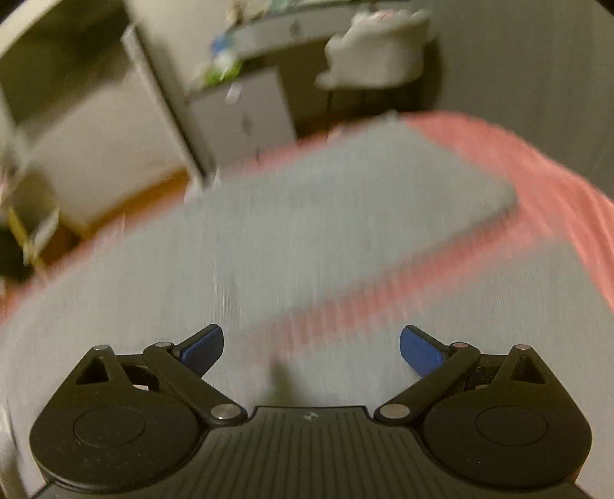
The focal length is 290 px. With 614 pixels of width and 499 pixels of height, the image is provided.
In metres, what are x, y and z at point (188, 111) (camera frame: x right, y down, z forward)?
(-0.582, -0.720, 1.125)

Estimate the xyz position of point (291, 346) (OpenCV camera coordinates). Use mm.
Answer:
(-15, 60, 199)

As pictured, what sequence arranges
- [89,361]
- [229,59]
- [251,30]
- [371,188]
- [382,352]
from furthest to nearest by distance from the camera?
[229,59] > [251,30] > [371,188] > [382,352] > [89,361]

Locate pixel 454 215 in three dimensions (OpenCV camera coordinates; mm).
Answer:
(133, -45, 240)

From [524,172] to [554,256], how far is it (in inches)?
4.84

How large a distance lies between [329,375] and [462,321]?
0.100 metres

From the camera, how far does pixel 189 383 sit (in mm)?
63

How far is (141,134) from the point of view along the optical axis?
1.270 m

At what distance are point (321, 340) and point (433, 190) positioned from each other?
7.35 inches

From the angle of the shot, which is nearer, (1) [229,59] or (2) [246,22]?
(2) [246,22]

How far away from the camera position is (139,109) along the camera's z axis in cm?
118.2

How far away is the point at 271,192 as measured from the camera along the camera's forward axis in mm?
329

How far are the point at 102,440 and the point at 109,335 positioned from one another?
0.273m

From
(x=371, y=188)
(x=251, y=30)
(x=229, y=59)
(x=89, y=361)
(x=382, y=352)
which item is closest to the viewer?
(x=89, y=361)

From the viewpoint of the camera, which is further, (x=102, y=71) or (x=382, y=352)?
(x=102, y=71)

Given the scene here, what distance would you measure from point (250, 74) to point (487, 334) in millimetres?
1229

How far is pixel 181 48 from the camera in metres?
1.031

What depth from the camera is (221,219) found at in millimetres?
319

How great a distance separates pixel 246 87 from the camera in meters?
1.011

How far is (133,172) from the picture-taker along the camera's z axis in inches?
54.27

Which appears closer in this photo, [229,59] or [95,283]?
[95,283]

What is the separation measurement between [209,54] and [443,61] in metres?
1.153

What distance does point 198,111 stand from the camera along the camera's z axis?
1.001 meters
